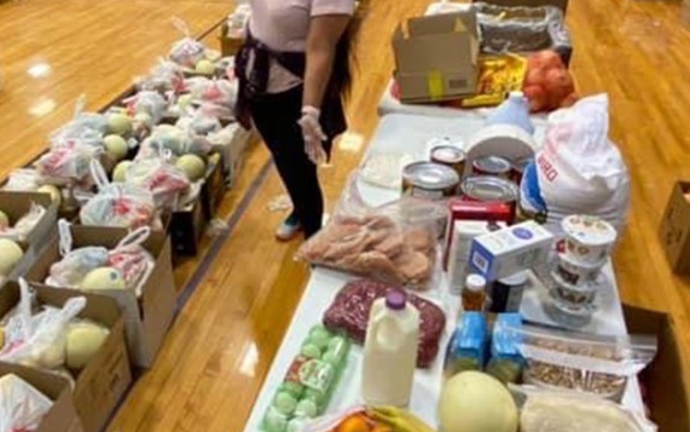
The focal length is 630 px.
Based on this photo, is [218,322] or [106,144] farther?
[106,144]

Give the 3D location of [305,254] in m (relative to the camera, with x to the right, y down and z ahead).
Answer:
(-0.10, 0.08, 1.42)

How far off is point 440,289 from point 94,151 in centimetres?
191

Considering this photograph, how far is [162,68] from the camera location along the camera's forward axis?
3684mm

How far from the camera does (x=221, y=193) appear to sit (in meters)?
3.08

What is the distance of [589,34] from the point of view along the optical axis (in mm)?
5388

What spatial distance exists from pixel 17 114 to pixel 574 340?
12.5 feet

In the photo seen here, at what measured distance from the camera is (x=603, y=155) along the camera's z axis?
1.42 m

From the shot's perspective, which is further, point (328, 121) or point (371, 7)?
point (371, 7)

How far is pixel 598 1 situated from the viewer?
6225mm

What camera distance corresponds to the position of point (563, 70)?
86.6 inches

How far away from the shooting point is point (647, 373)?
63.9 inches

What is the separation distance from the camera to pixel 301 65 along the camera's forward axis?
6.84ft

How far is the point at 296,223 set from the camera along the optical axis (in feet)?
9.24

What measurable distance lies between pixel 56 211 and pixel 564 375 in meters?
1.95

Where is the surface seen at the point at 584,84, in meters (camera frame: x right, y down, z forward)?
(1.59, -0.91, 4.45)

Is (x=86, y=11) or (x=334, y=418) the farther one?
(x=86, y=11)

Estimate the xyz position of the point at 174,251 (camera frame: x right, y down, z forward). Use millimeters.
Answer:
(-758, 150, 2695)

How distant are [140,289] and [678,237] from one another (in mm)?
2102

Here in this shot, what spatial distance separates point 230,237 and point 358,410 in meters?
1.89

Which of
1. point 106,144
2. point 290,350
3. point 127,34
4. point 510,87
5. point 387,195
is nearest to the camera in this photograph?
point 290,350

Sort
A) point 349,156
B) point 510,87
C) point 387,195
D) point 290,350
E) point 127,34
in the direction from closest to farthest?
point 290,350
point 387,195
point 510,87
point 349,156
point 127,34

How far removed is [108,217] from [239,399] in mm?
832
